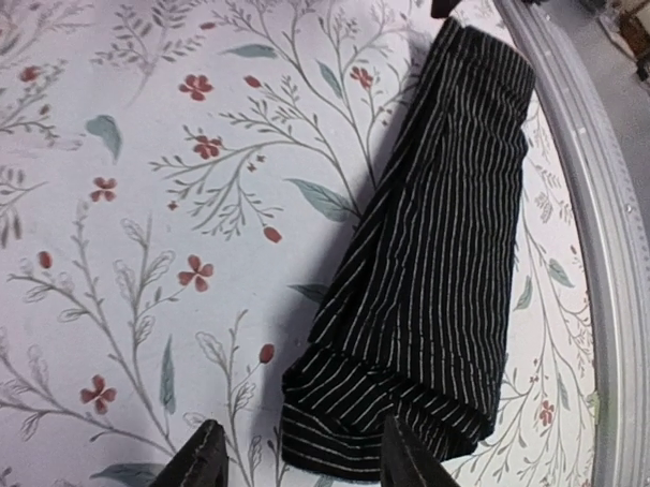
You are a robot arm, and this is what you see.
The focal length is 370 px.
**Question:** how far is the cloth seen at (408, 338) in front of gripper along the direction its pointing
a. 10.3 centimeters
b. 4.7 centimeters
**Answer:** b

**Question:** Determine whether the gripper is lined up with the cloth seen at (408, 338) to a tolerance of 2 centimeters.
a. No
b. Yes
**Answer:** a

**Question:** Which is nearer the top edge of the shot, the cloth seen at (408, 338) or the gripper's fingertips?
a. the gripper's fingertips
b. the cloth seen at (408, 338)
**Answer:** b

